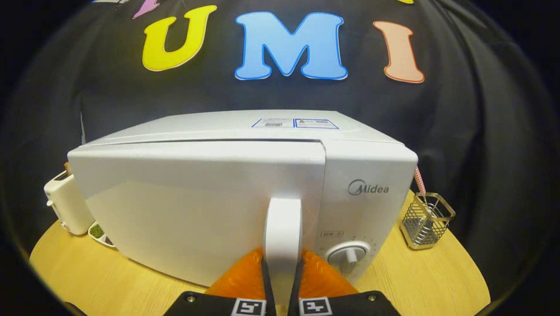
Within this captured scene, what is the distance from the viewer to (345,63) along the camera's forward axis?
1.621 feet

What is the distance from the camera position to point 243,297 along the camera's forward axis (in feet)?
0.228

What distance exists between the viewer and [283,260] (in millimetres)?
102

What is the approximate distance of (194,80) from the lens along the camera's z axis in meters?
0.540

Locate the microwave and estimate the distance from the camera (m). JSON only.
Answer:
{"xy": [230, 201], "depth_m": 0.122}

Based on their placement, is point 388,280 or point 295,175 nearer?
point 295,175

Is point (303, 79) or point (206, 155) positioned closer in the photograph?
point (206, 155)

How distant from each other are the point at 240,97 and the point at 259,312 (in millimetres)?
591

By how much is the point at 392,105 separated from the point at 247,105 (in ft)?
1.463

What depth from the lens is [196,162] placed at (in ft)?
0.369

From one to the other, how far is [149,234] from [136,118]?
643mm

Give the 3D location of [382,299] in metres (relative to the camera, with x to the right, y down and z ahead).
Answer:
(0.047, 0.071, 0.054)

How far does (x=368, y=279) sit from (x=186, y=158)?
318 millimetres

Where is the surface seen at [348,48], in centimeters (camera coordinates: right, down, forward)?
(20.5, -38.9, 47.3)

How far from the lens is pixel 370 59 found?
47.2 centimetres

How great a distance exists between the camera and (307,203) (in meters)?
0.120

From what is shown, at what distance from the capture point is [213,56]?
0.515 meters

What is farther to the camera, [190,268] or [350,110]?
[350,110]
